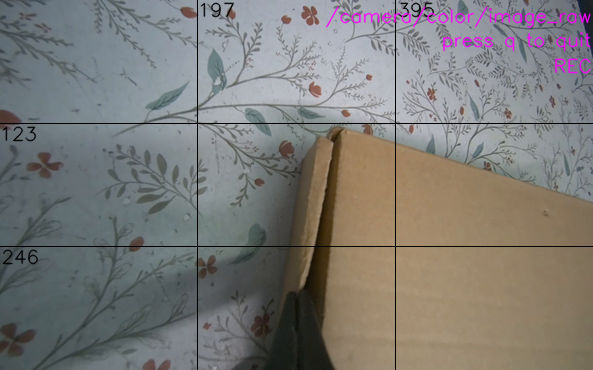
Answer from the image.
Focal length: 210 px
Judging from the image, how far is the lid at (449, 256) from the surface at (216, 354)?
15.3 centimeters
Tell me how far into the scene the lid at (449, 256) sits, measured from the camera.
13.1 centimeters
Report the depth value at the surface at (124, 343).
10.8 centimeters
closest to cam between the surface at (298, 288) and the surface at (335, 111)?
The surface at (298, 288)
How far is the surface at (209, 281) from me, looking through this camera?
12.5 centimeters
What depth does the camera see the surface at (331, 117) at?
16.9 centimeters
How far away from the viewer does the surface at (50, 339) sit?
9.8 centimeters
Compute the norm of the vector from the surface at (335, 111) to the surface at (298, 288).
12.9 centimeters
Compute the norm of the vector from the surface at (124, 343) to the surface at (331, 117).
18.5 centimeters
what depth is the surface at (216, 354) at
12.2 centimeters
